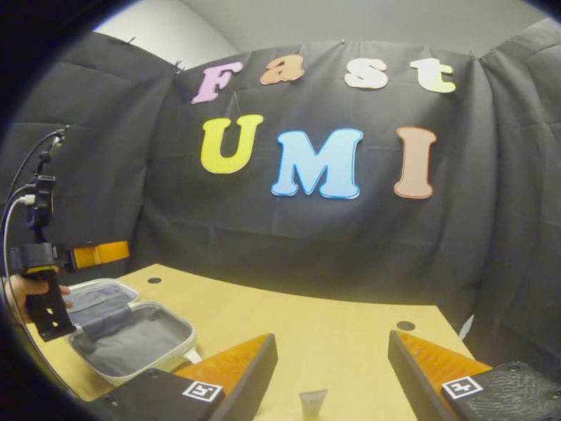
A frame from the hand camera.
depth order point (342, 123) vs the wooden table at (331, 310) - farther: Point (342, 123).
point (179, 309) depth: 56.5 centimetres.
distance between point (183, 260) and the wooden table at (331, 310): 76.1 centimetres.
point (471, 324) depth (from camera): 51.3 centimetres.
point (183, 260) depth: 102.0 centimetres.
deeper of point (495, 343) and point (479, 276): Point (479, 276).
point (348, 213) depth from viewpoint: 75.7 centimetres.
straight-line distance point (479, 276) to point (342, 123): 83.2 centimetres.
